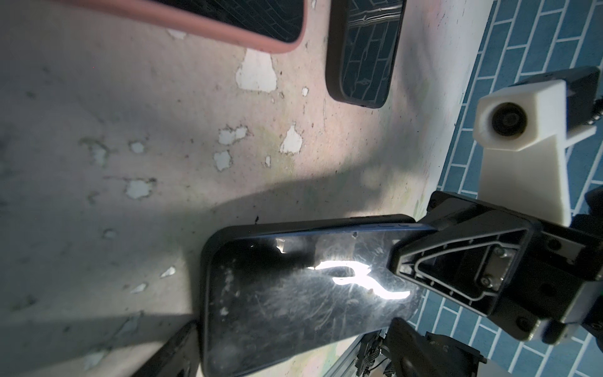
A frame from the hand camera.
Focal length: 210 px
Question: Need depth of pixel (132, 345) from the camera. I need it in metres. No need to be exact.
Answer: 0.08 m.

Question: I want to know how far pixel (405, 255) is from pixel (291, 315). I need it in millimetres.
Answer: 76 mm.

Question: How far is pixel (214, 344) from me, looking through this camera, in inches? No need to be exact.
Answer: 3 in.

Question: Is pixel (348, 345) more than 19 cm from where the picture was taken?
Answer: Yes.

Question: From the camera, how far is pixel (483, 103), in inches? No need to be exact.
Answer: 5 in.

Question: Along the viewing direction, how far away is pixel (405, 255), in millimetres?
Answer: 127 mm.

